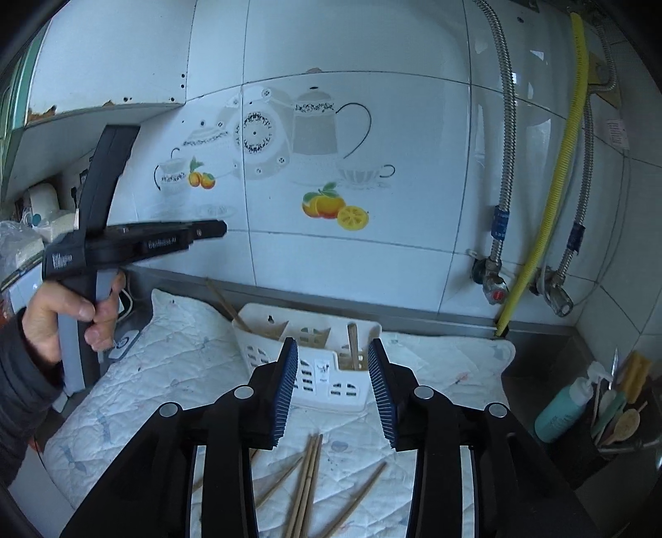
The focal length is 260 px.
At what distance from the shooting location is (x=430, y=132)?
0.901ft

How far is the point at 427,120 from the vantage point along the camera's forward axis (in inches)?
10.55

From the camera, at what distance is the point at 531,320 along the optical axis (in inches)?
13.96

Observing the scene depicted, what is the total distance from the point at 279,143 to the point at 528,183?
370 mm

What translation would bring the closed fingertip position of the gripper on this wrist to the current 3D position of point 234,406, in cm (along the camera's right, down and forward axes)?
(-3.3, 0.5, -5.6)

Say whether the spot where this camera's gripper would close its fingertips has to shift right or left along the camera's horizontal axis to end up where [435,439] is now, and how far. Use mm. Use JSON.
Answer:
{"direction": "right", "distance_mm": 29}

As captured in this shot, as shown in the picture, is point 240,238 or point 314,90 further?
point 240,238

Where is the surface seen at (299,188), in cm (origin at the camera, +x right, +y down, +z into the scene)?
(-4.5, -13.9, 35.9)

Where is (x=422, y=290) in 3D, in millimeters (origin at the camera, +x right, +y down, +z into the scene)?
(149, 15, 391)

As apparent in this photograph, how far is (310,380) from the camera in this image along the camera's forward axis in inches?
12.91

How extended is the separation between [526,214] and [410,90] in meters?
0.243

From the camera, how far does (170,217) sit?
443mm

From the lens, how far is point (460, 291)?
374 millimetres

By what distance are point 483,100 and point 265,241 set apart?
1.328ft

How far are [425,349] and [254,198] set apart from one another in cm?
37.4

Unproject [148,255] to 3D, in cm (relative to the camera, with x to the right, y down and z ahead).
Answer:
(-12.4, -1.7, 14.1)

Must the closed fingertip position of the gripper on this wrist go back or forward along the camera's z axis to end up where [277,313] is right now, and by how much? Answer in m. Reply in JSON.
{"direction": "forward", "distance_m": 0.236}

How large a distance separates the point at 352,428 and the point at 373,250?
271mm

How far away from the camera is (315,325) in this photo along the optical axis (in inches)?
14.06

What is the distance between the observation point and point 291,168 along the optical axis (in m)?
0.346

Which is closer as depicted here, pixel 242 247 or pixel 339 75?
pixel 339 75

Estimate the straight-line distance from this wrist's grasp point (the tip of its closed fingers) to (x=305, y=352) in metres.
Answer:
0.178

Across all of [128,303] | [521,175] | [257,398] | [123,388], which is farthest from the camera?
[128,303]

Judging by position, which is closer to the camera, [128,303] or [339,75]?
[339,75]

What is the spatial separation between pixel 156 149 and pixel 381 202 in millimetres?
448

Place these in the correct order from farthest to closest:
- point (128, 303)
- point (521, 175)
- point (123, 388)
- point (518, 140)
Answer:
point (128, 303)
point (123, 388)
point (521, 175)
point (518, 140)

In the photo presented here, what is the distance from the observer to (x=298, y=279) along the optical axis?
0.439 meters
